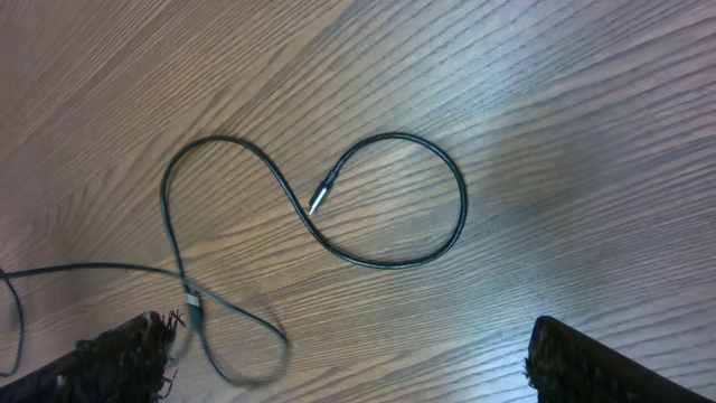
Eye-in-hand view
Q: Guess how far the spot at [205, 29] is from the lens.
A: Somewhere near 32.6 cm.
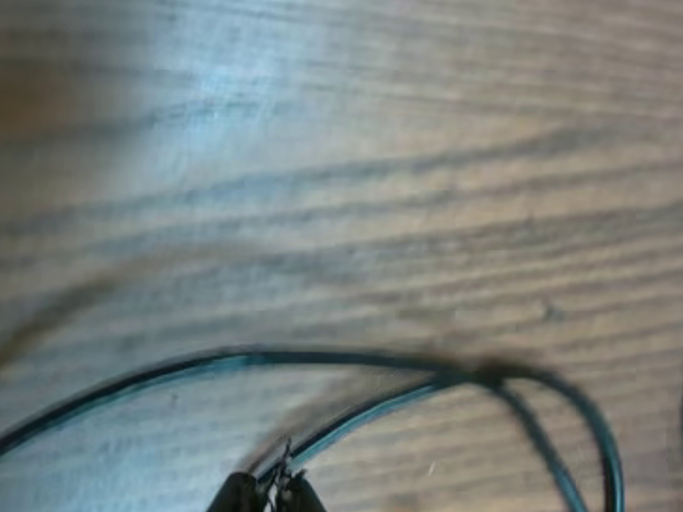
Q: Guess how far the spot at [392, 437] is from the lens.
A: Somewhere near 18.3 cm.
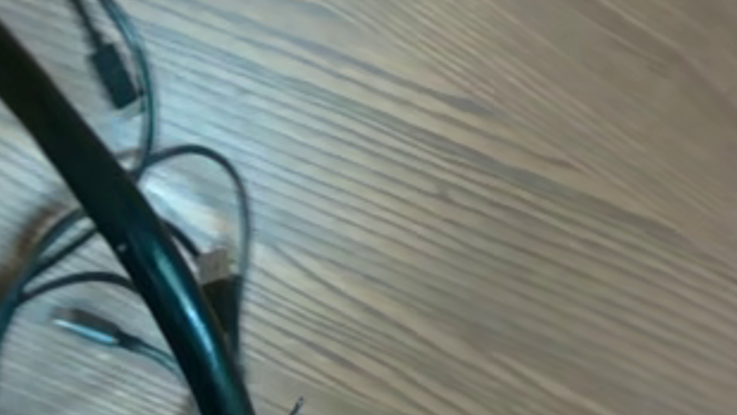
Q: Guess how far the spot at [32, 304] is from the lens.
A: Somewhere near 33.0 cm.
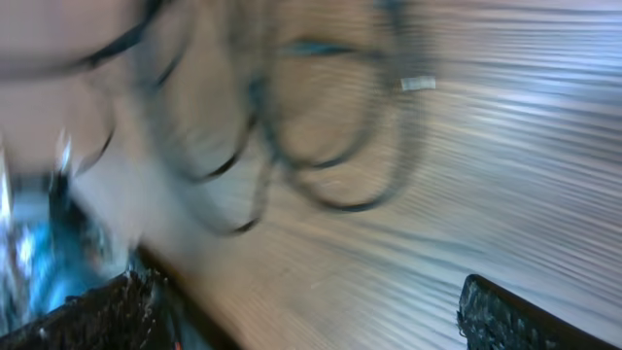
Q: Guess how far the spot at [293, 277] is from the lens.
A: Somewhere near 25.8 cm.
